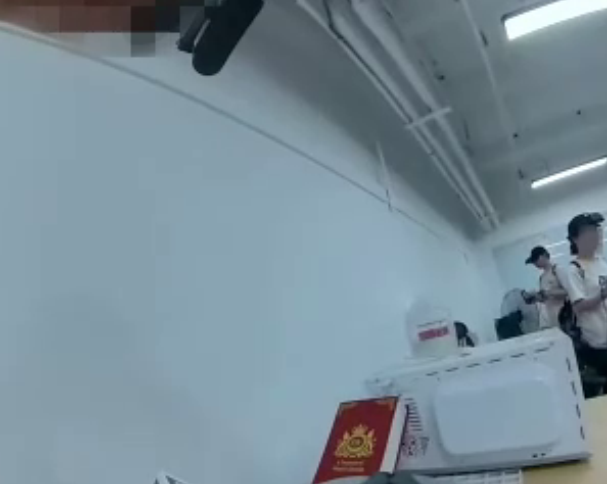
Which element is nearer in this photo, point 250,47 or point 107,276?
point 107,276

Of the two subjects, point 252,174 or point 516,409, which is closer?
point 516,409

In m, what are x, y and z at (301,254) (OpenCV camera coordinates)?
(-0.010, 0.052, 1.380)

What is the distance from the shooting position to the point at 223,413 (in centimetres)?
81.3

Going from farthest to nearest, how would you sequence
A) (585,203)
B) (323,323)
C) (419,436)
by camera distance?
(585,203), (323,323), (419,436)

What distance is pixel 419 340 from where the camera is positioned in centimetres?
179.8

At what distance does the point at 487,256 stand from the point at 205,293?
5339 millimetres

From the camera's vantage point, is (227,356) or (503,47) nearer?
(227,356)

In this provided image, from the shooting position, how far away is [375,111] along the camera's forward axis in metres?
3.051

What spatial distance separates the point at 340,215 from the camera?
1773 millimetres

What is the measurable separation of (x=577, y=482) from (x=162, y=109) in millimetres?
1542

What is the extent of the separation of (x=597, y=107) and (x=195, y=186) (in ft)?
17.918

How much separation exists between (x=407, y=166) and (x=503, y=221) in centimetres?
291.3

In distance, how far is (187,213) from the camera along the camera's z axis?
103.9 cm

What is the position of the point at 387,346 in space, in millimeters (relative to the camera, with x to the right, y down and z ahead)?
(456, 576, 1608)

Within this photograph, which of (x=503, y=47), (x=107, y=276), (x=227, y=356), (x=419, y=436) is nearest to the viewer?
(x=419, y=436)

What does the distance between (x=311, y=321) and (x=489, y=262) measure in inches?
192.29

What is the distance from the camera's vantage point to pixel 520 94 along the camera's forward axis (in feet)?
11.042

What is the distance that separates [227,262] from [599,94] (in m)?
5.259

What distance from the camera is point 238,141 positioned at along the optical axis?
136.6 centimetres

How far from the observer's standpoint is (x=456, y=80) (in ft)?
10.599

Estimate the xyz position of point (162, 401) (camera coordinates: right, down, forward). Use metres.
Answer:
(-0.379, 0.379, 0.720)

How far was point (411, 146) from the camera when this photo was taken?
3776 millimetres
